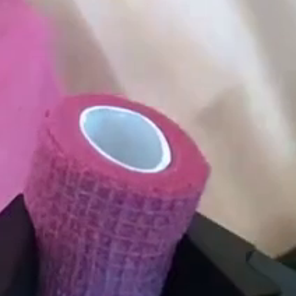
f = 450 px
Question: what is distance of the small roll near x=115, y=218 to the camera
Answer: 7.2 centimeters

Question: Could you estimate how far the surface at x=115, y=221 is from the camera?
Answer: 7.2 centimeters

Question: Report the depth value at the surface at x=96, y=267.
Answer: 7.5 centimeters

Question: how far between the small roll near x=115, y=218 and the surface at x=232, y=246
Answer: 2.0 centimeters

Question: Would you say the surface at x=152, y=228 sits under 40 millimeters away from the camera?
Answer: No

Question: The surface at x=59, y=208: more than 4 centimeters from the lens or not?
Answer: Yes

